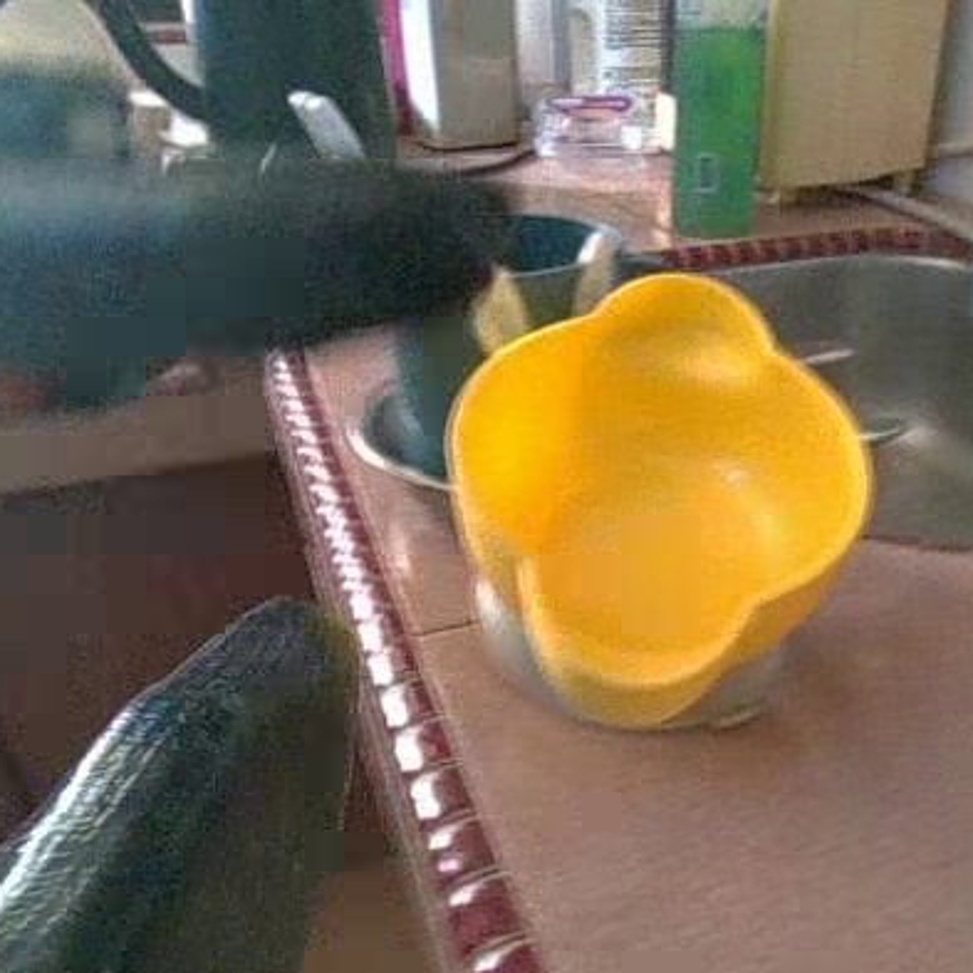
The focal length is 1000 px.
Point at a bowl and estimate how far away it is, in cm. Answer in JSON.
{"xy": [662, 523], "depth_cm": 27.2}
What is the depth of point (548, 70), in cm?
102.2
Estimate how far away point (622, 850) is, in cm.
22.8
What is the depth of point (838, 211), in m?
0.764
